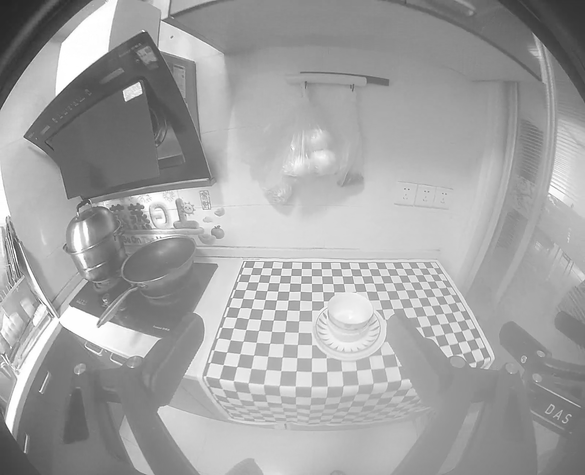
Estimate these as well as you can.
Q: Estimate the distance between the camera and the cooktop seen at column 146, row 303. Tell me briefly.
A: Somewhere near 639 millimeters.
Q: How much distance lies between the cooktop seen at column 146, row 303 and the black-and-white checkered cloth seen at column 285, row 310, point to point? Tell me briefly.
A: Around 481 millimeters, point to point.
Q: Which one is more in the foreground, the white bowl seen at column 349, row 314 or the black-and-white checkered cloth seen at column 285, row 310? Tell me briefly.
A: Pretty sure it's the white bowl.
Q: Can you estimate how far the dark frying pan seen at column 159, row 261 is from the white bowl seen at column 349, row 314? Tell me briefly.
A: My estimate is 670 millimeters.
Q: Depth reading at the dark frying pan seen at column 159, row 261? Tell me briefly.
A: Estimated at 722 millimeters.
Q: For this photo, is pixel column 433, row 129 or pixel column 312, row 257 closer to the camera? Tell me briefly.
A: Pretty sure it's pixel column 433, row 129.
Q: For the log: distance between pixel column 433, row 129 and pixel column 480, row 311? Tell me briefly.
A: It's about 682 millimeters.
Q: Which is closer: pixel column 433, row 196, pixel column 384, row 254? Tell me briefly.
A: Pixel column 433, row 196 is the nearer one.
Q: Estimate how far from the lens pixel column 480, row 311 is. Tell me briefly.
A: It's roughly 601 millimeters from the lens.
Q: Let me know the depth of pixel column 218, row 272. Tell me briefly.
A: About 793 millimeters from the camera.
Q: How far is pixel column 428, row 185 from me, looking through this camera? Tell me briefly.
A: 666 millimeters or so.
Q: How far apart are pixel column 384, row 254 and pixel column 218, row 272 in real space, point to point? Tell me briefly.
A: Best guess: 634 millimeters.
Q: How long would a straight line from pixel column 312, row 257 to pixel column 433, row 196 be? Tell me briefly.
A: Approximately 516 millimeters.
